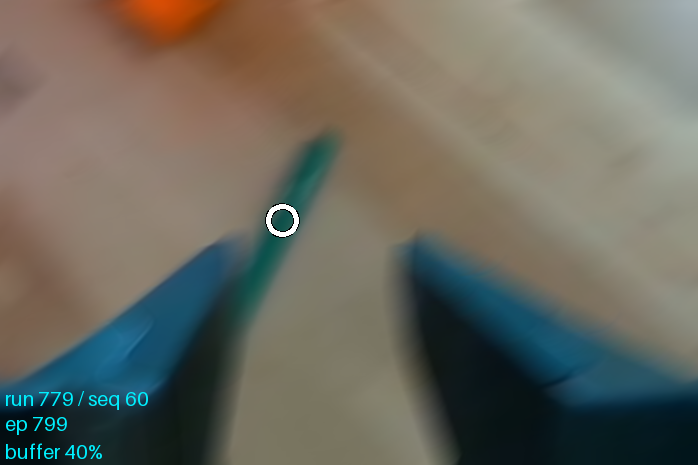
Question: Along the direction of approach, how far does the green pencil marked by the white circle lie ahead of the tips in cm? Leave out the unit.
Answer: 6.0

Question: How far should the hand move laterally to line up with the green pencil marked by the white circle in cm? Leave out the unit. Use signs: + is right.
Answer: -0.8

